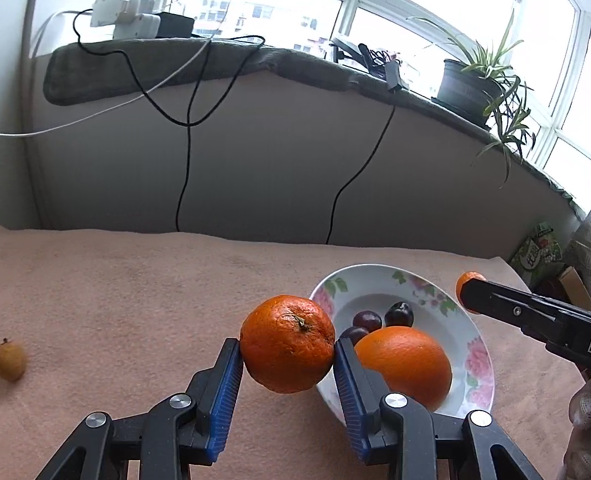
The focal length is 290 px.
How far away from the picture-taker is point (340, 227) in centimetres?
49.5

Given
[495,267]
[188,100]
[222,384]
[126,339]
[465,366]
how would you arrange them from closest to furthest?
[222,384], [126,339], [465,366], [188,100], [495,267]

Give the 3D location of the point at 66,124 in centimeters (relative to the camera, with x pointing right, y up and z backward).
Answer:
(-31.3, 17.2, -28.5)

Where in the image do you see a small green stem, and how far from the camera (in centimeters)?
(303, 323), 10.5 centimeters

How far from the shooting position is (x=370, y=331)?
0.22 metres

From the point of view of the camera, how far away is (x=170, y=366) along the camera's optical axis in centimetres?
17.0

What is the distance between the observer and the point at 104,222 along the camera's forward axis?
15.15 inches

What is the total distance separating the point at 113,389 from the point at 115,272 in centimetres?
11.0

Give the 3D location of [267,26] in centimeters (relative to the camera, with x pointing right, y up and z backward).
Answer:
(-10.0, 84.8, -90.9)

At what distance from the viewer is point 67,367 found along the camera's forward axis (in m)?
0.14

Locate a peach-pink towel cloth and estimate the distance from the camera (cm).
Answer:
[114,298], 19.9 cm

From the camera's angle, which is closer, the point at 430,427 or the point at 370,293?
the point at 430,427

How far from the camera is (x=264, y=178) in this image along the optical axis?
0.41 meters

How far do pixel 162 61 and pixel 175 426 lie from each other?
374 mm

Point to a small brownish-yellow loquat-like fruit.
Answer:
(9, 360)

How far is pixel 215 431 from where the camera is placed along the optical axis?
65 millimetres

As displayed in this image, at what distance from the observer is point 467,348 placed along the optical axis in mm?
221

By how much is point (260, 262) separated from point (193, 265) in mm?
65

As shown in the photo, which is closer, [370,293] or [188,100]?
[370,293]

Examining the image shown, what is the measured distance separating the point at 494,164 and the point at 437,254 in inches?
11.99
